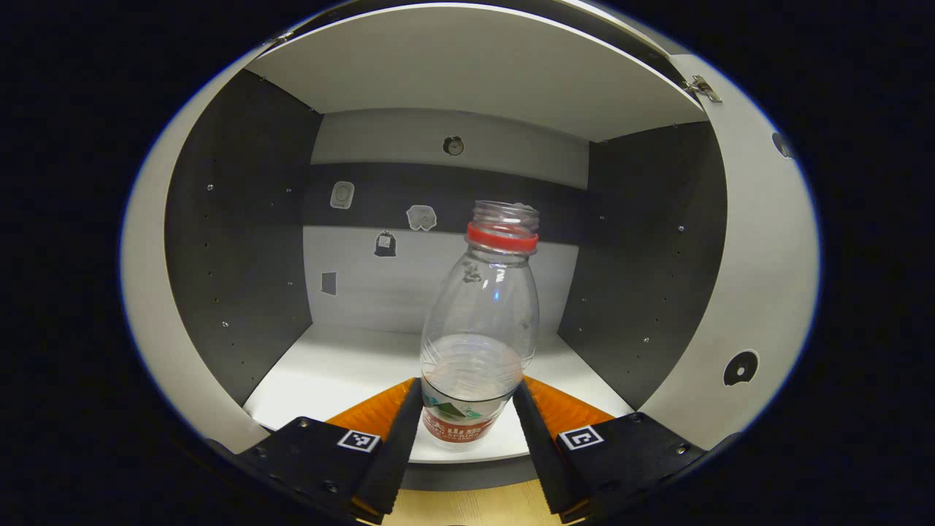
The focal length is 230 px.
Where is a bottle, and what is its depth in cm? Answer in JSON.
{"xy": [482, 320], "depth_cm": 9.3}
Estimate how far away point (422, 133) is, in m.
0.31
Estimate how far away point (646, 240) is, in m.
0.24
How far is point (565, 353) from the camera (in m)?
0.37
